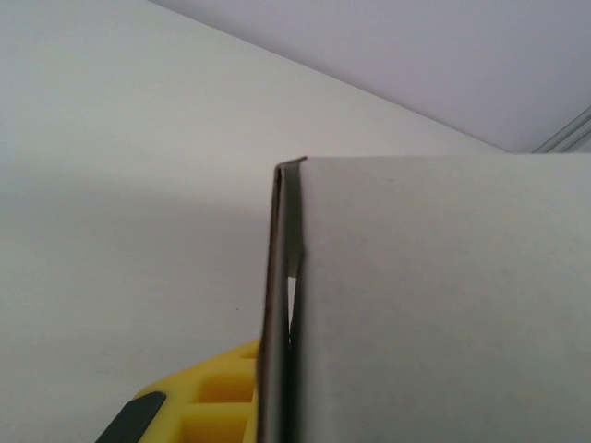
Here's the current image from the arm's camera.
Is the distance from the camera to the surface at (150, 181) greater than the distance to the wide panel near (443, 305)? Yes.
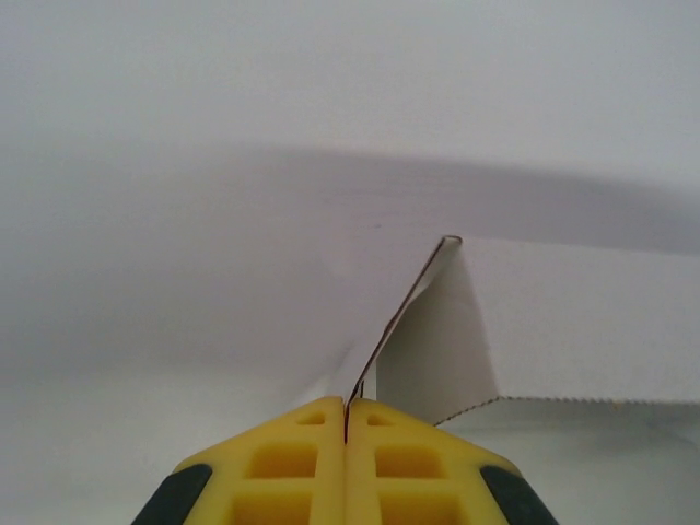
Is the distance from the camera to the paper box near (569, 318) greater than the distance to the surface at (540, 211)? No.
